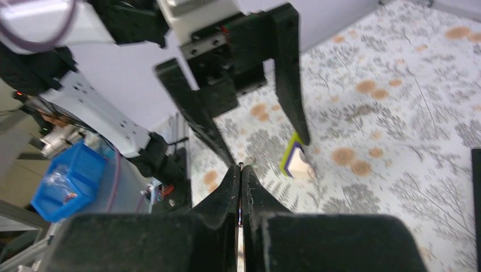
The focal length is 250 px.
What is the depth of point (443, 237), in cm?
30.8
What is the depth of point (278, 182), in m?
0.484
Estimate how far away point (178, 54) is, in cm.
75.3
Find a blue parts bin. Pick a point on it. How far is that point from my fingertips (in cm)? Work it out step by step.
Where the fingertips would meet: pixel (241, 169), depth ≈ 14.9 cm
Blue parts bin: pixel (67, 190), depth ≈ 78.8 cm
Forward = object depth - fingertip depth = 78.8 - 14.9 = 63.9 cm
Right of the fingertips ≈ -56.8 cm
Down from the fingertips ≈ 14.9 cm
Straight-line distance = √(forward² + right² + down²) = √(63.9² + (-56.8)² + 14.9²) = 86.8 cm
